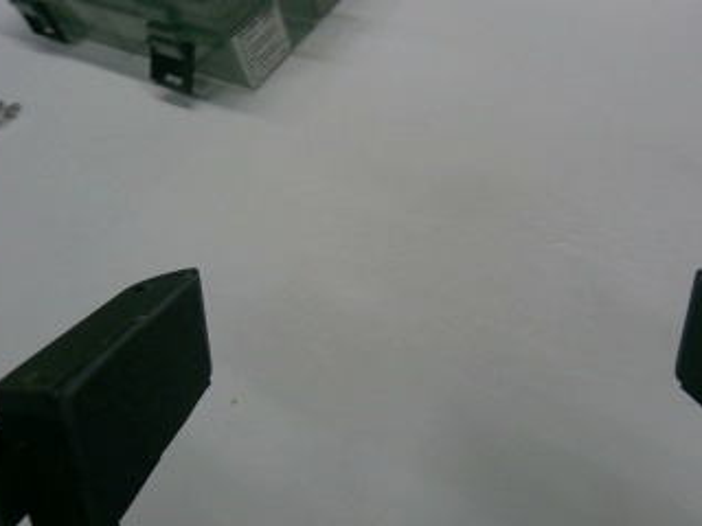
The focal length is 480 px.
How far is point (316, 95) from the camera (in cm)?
24.2
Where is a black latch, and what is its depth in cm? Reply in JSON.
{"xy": [170, 51], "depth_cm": 23.4}
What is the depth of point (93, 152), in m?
0.239
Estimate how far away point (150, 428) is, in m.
0.072
